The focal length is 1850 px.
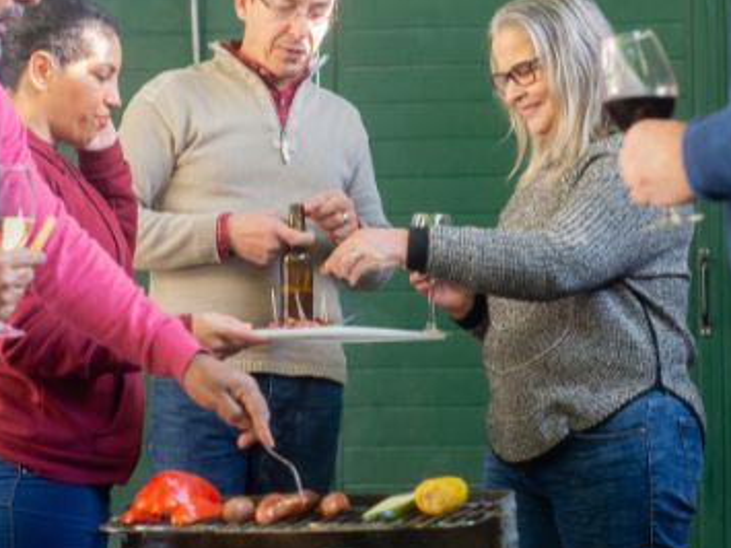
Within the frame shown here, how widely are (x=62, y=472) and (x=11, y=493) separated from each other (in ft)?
0.29

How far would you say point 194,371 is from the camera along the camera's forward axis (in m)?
2.81

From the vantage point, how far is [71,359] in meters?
2.93

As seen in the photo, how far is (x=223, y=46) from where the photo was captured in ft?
12.6

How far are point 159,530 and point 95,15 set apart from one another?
109cm

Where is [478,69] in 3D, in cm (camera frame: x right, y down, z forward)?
(32, -59, 528)

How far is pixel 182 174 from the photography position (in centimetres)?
370

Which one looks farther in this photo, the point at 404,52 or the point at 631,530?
the point at 404,52

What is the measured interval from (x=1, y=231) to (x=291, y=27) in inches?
54.1

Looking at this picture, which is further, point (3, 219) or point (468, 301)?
point (468, 301)

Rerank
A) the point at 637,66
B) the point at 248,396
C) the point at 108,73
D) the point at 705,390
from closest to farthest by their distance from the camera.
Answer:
the point at 637,66 < the point at 248,396 < the point at 108,73 < the point at 705,390

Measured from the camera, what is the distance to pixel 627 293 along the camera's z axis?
318 cm

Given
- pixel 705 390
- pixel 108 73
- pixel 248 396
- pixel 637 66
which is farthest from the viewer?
pixel 705 390

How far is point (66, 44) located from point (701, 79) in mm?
2409

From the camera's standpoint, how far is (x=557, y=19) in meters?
3.27

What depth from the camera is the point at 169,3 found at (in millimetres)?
5355

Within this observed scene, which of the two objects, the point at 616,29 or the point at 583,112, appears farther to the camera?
the point at 616,29

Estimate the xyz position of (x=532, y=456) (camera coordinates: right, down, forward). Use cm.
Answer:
(28, 31, 314)

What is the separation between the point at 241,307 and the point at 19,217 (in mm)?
1165

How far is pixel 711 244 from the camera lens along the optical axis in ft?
16.8

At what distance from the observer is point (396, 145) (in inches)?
209

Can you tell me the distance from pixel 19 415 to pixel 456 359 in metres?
2.49

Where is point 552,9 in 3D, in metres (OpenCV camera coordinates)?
(0.33, -0.47, 3.28)
